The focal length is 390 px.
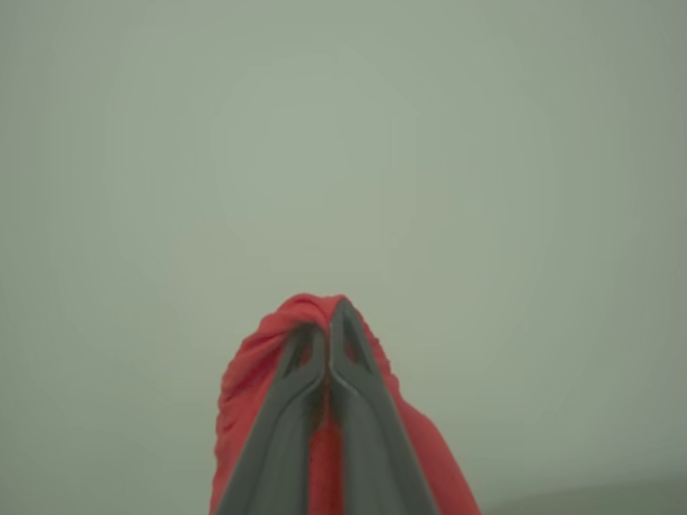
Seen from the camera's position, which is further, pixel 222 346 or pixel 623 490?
pixel 222 346

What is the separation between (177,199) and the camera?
0.590m

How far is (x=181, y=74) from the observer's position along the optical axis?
56.5 cm

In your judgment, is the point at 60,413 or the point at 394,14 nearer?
the point at 394,14

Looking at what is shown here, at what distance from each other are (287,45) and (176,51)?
164 mm

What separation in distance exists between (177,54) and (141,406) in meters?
0.567

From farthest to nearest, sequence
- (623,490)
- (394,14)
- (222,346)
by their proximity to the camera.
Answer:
(222,346) → (394,14) → (623,490)

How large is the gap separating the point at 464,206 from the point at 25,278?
72.1 cm

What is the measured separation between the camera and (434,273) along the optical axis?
0.575 metres

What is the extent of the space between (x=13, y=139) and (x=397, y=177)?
1.999 ft

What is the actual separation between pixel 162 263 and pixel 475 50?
1.784 ft

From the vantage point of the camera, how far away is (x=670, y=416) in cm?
57.1

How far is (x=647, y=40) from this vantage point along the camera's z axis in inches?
20.01

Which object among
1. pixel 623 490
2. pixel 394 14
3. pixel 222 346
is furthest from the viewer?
pixel 222 346

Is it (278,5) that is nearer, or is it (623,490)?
(623,490)

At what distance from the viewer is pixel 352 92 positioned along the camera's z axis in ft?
1.808

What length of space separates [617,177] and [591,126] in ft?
0.251

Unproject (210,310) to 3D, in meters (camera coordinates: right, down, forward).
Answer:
(-0.215, 0.084, 0.607)

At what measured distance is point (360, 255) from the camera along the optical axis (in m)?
0.580

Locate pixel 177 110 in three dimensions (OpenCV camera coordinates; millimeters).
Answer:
(-247, -217, 572)

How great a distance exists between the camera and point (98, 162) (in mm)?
590

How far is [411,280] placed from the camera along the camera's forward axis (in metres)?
0.579

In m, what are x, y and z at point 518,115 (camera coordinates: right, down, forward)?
(0.230, -0.187, 0.535)
